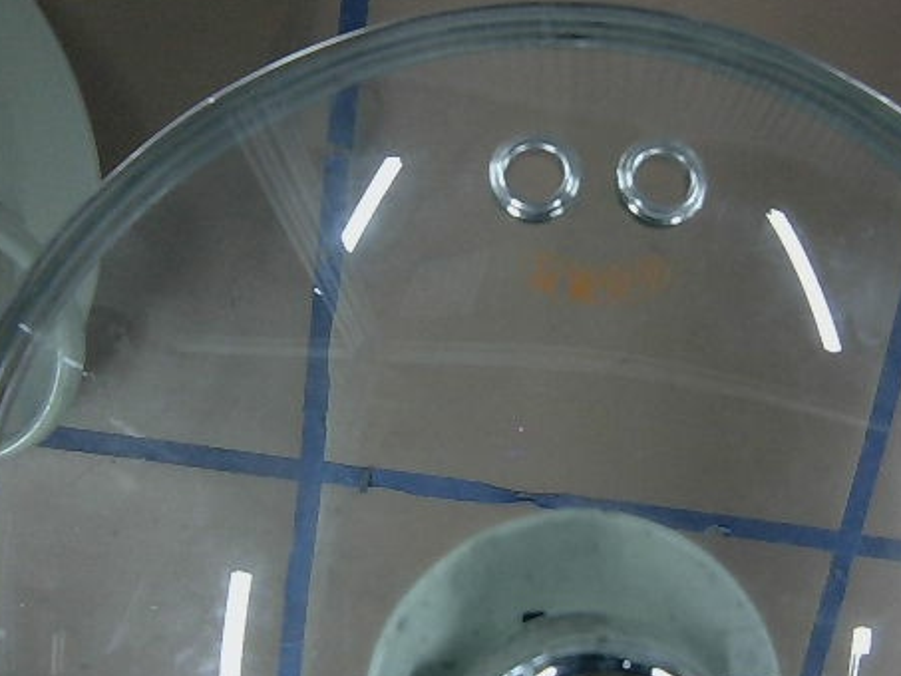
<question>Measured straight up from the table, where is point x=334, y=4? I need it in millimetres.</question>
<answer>Its height is 0 millimeters.</answer>
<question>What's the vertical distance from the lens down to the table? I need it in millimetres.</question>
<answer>The camera is at 369 millimeters.</answer>
